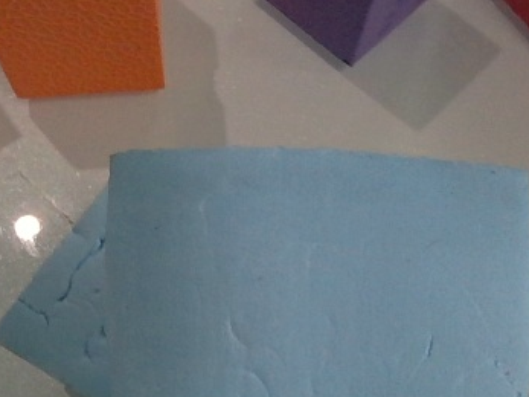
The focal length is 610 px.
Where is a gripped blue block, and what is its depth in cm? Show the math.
Location: (322, 309)
Edges: (112, 390), (528, 390)
Span in the image = 528 - 112 = 416 px
Physical span ≈ 4.8 cm
Depth = focal length * physical span / span in the image = 610 * 4.8 / 416 = 7.0 cm
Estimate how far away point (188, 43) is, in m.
0.253
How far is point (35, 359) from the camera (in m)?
0.146
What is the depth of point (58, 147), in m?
0.236
